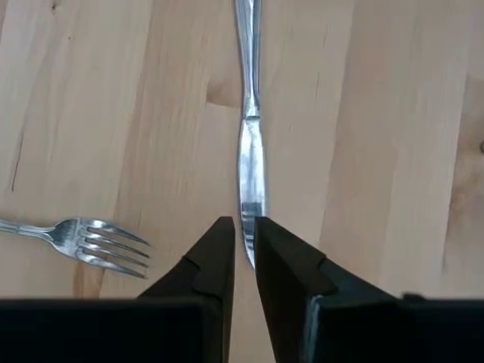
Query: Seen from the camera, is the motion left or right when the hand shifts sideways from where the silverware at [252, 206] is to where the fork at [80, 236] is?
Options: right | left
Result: left
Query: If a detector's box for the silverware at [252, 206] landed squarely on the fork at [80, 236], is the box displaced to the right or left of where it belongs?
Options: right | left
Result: left
